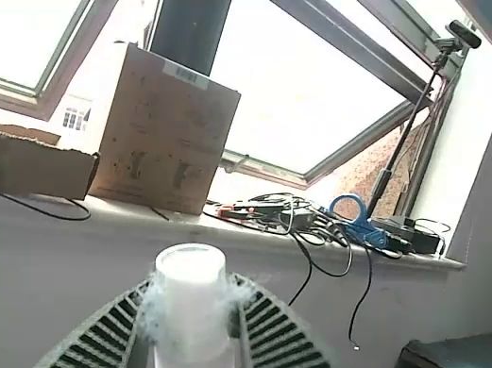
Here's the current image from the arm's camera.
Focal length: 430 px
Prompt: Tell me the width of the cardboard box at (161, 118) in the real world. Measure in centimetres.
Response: 19.5 centimetres

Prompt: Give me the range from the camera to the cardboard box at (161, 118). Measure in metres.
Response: 0.587 metres

